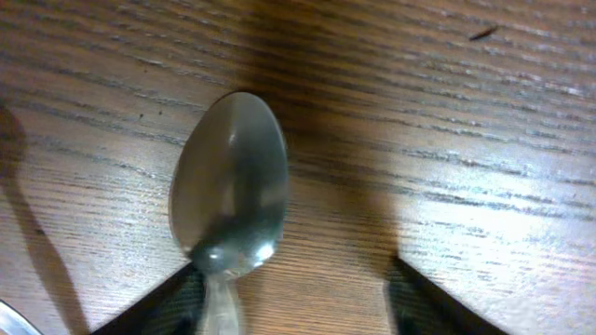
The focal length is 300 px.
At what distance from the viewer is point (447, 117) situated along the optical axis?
0.070m

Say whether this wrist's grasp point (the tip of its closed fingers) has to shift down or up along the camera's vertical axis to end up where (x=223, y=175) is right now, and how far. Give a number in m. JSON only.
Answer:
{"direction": "up", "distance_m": 0.032}

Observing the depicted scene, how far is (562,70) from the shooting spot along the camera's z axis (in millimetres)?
64

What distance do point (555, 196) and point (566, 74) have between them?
3.4 centimetres

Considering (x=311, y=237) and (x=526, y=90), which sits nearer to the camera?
(x=526, y=90)

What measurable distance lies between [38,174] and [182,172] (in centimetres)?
4.1

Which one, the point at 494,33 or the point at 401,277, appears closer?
the point at 494,33

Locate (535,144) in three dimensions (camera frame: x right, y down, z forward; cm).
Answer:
(5.8, -0.6, 7.3)

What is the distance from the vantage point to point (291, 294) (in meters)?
0.103

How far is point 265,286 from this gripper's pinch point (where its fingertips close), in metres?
0.013

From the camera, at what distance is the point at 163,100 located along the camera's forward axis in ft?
0.226

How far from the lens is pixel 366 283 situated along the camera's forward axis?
3.93 inches

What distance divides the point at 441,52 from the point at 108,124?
77 millimetres

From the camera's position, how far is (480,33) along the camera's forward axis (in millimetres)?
60

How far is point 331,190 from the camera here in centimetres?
8.1

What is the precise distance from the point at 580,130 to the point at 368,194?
0.052 metres

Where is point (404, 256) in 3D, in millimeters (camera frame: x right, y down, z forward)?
(32, 27, 93)

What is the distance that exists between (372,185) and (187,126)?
0.049 meters

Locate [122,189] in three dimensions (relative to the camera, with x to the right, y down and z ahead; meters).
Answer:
(-0.048, 0.006, 0.082)

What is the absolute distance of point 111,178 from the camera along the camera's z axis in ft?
0.263

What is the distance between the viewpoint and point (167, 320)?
0.226ft

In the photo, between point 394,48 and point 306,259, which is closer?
point 394,48

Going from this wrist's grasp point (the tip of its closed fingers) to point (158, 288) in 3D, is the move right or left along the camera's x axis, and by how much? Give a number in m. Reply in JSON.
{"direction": "left", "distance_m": 0.033}

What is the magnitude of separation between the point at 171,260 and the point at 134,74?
0.190 feet

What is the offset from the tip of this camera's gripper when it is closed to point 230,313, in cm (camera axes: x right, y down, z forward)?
(-2.4, 1.8, 1.3)
